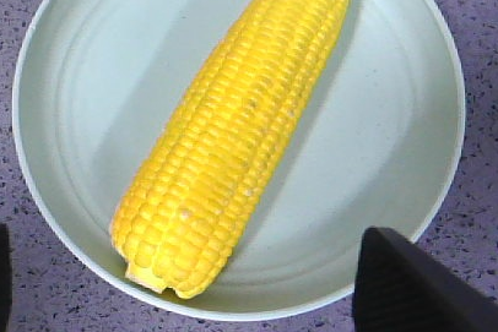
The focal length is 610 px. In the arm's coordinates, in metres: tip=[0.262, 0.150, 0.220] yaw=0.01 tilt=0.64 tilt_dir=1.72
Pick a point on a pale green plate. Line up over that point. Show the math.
Pale green plate: at (41, 87)
Where the gripper would land: (210, 274)
Offset right in the image ≈ -0.078 m
Offset up in the image ≈ 0.082 m
Image right, in the arm's axes = (cos(yaw), sin(yaw)) = (cos(0.01), sin(0.01)) = (1.000, 0.010)
Image up, in the arm's axes = (-sin(yaw), cos(yaw)) = (-0.010, 1.000)
Move = offset right × image right + offset up × image up = -0.078 × (1.000, 0.010) + 0.082 × (-0.010, 1.000) = (-0.079, 0.081) m
Target = tip + move = (0.262, 0.150) + (-0.079, 0.081) = (0.183, 0.231) m
Length of the move = √((-0.079)² + 0.081²) = 0.113 m
Lined up before moving (within 0.02 m)? 0.113 ≥ 0.02, so no
